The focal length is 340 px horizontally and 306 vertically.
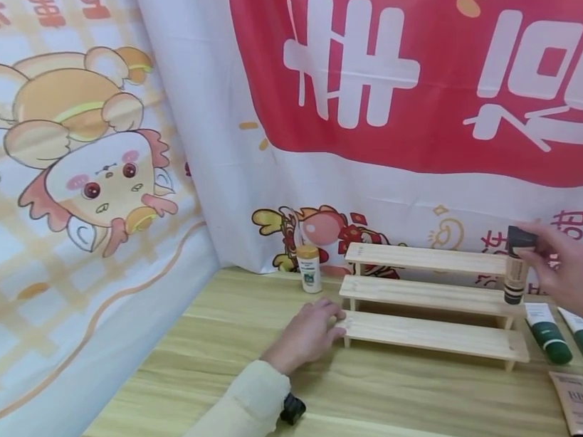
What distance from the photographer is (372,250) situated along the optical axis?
0.619 meters

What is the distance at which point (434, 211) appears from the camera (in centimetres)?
56.9

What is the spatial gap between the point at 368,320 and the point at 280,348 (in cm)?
16.7

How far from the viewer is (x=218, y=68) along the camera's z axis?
0.565 metres

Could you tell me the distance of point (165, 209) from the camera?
2.129 ft

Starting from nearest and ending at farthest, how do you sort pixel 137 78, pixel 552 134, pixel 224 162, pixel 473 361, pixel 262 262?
1. pixel 552 134
2. pixel 473 361
3. pixel 137 78
4. pixel 224 162
5. pixel 262 262

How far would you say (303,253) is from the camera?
65.1 centimetres

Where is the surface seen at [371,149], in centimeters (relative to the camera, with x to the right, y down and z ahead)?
(13.1, -12.6, 54.7)

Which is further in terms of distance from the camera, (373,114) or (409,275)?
(409,275)

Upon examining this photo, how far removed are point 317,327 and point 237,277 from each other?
33.4cm

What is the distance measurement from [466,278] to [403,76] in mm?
440

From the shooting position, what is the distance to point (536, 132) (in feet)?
1.448

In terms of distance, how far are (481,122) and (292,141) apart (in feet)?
1.026

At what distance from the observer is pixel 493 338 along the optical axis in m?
0.495

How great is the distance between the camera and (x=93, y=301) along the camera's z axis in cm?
56.8

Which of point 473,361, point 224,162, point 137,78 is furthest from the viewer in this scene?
point 224,162

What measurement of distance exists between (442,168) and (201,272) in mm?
543

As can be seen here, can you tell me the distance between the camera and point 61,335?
1.743ft

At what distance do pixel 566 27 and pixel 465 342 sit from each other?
50.3cm

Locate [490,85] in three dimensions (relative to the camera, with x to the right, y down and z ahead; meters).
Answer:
(0.277, -0.208, 0.432)

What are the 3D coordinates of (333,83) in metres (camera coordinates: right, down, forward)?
(0.062, -0.221, 0.495)

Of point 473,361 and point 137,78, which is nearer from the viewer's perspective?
point 473,361
